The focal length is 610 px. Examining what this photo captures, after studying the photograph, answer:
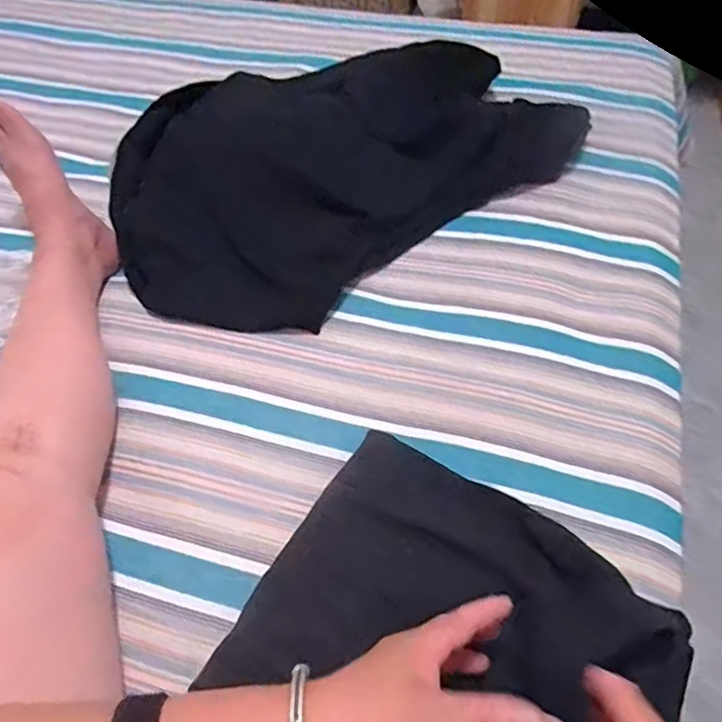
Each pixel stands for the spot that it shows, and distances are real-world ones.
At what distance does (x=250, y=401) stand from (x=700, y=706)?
108.1 cm

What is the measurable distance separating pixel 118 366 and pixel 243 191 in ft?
0.857

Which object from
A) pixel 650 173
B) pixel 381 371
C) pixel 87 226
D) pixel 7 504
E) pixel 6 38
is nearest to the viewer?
pixel 7 504

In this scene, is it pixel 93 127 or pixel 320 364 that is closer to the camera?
pixel 320 364

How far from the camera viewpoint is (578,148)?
0.855 metres

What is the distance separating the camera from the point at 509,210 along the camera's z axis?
0.803 meters

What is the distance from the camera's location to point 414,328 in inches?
27.05

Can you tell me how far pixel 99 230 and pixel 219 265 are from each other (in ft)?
0.535

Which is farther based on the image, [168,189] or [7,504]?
[168,189]

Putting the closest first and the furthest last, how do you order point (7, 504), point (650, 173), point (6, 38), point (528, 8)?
point (7, 504)
point (650, 173)
point (6, 38)
point (528, 8)

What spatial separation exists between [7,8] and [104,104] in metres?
0.428

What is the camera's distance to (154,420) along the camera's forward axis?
2.073 ft

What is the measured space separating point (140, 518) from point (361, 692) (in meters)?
0.334

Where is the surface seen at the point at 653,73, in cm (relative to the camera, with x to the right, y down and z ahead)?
(51.1, -50.3, 106.0)

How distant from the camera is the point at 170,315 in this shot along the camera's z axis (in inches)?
27.30

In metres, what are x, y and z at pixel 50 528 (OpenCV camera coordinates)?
(-0.240, 0.129, 0.468)

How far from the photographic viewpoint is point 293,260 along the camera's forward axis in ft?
2.349

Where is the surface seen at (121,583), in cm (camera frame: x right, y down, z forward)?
(-20.7, 19.2, 52.3)

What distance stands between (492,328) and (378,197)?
0.739 feet

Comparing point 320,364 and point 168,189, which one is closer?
point 320,364

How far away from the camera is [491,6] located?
1.876m

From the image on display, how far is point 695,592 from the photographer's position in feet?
3.995

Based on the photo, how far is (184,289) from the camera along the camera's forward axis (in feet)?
2.296
